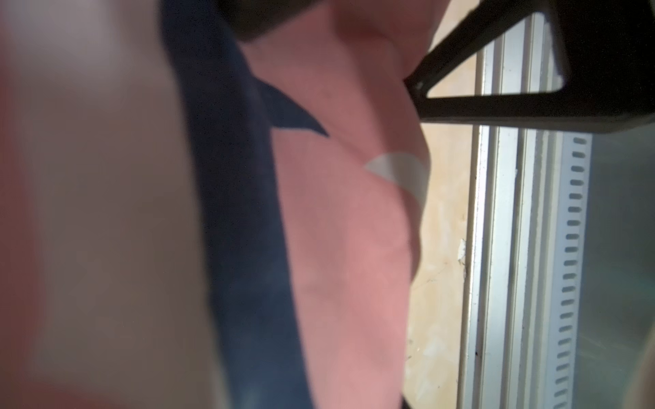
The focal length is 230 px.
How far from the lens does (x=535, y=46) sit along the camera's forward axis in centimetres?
17.9

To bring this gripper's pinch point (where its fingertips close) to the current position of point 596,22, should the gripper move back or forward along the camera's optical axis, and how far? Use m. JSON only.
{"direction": "back", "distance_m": 0.035}

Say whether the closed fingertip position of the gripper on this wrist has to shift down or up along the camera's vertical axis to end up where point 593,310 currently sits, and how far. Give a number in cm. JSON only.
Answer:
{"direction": "down", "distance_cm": 4.7}

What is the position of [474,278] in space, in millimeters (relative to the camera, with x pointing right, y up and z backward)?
(107, -53, -170)

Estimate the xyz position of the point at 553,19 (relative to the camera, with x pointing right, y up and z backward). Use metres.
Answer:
(0.065, 0.050, -0.066)

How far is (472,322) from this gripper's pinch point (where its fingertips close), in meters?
0.137

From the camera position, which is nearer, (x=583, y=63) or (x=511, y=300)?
(x=583, y=63)

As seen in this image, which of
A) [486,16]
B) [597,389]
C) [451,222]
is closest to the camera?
[486,16]

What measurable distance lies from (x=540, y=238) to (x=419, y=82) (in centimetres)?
17.9

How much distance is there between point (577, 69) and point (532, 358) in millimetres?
229

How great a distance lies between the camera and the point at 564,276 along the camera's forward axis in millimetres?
201

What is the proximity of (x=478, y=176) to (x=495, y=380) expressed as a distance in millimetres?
154

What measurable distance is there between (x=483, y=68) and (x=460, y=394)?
22.5cm

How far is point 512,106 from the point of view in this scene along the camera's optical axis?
0.078 meters

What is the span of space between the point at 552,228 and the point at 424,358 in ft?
0.492

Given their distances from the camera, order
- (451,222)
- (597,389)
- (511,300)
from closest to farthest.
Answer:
(451,222)
(511,300)
(597,389)

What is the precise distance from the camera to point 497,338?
181 millimetres

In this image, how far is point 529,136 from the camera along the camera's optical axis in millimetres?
181

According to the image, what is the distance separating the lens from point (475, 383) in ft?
0.580

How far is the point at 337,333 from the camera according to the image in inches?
2.49

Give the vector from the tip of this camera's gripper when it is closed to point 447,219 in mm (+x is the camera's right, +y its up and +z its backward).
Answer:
(82, 39, -65)

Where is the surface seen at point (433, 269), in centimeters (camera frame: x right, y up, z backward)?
(7.1, -4.3, -15.8)

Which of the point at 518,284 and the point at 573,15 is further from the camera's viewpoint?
the point at 518,284

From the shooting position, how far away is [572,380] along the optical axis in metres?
0.212

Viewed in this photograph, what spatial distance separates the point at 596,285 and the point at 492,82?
0.211 meters

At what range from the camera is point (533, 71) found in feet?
0.588

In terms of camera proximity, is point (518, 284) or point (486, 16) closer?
point (486, 16)
